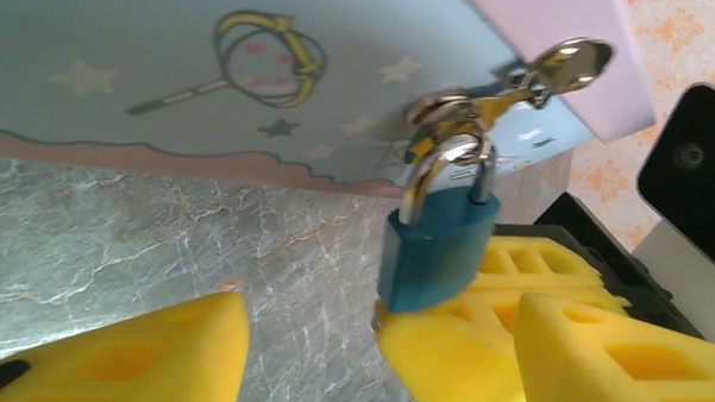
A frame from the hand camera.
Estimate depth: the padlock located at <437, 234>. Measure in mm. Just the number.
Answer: 95
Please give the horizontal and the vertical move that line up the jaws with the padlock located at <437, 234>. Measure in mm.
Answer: 11 to the right / 13 up
